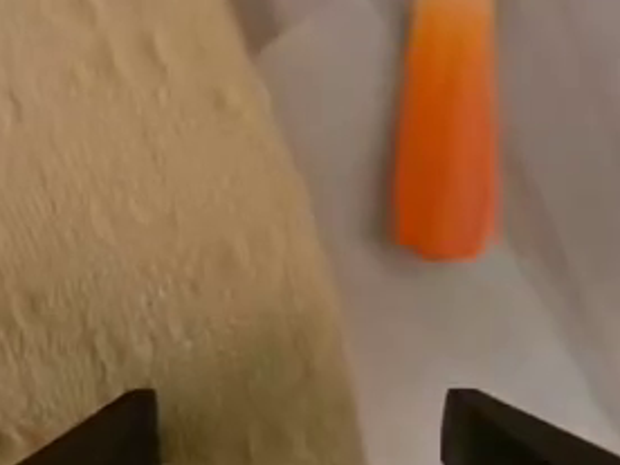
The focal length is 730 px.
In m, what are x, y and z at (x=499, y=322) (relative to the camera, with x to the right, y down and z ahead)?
(0.034, 0.016, 0.135)

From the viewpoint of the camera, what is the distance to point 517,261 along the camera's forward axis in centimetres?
13.3

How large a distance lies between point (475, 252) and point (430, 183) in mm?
14

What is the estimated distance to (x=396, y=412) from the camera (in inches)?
5.38

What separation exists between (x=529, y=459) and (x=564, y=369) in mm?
61

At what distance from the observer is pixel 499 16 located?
125 mm

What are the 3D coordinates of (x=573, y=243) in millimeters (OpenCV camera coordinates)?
(45, 2, 133)

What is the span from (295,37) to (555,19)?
0.137 feet

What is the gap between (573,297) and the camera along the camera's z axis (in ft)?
0.443

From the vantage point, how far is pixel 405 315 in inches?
5.26

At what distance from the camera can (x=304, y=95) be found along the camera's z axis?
12.5 centimetres

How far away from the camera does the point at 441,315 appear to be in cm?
13.4

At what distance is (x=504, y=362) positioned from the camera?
0.137 meters

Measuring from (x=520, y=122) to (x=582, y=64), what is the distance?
1.3 centimetres

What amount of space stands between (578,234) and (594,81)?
0.025 m

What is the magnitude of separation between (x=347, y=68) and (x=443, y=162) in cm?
2.2

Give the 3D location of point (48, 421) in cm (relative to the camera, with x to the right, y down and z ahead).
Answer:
(-4.4, 3.1, 11.5)

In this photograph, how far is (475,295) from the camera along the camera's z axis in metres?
0.134
